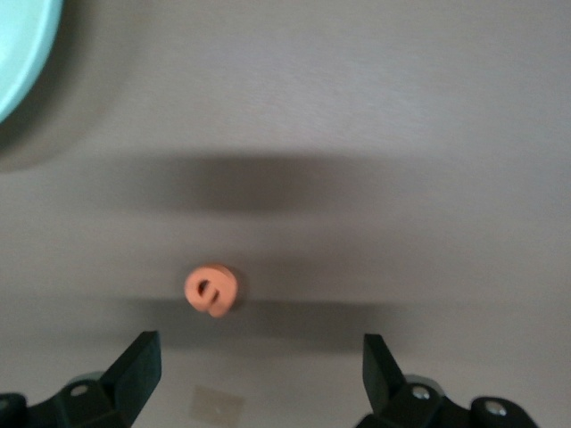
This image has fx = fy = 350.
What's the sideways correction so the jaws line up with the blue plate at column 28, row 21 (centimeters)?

Just about 10.9 centimeters to the left.

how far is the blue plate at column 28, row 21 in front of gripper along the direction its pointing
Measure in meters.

About 0.013 meters, forward only.

